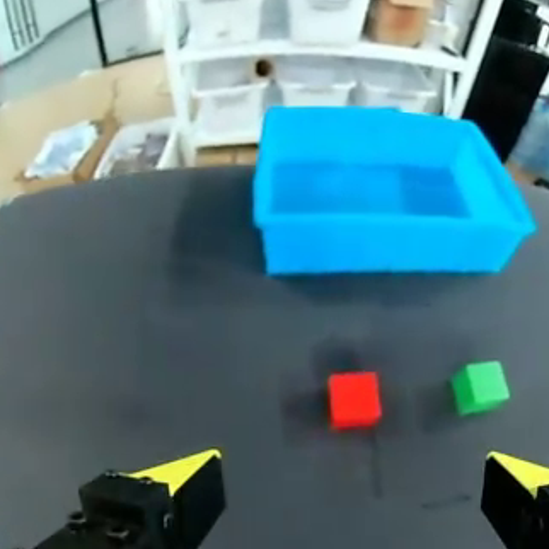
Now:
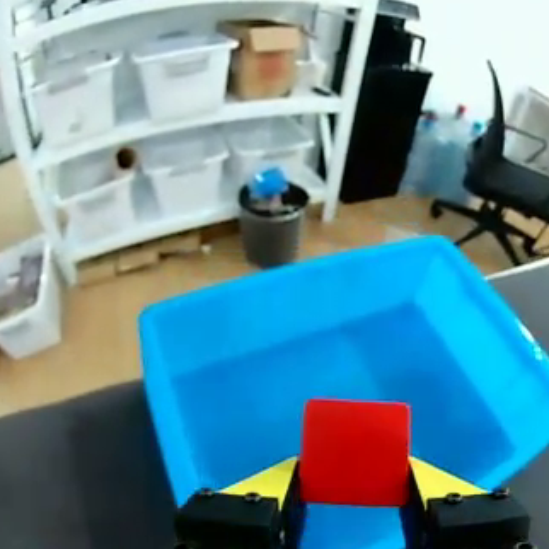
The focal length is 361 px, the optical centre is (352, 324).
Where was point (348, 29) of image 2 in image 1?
[480, 2]
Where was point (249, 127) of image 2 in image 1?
[378, 67]
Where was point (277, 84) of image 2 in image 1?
[408, 35]
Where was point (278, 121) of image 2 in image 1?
[406, 69]
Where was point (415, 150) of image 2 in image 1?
[529, 128]
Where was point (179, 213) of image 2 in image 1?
hidden
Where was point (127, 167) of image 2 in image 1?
[263, 76]
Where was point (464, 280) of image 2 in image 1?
[483, 154]
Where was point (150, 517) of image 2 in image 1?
[225, 224]
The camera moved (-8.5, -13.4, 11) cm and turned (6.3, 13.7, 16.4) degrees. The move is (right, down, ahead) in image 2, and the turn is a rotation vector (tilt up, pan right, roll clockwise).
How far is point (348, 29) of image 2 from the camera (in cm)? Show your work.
Same point in image 1: (480, 2)
Lens distortion: too large to triangulate
Estimated depth ≈ 112.8 cm
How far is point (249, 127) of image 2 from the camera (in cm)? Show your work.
Same point in image 1: (378, 67)
Lens distortion: too large to triangulate
Estimated depth ≈ 125.3 cm
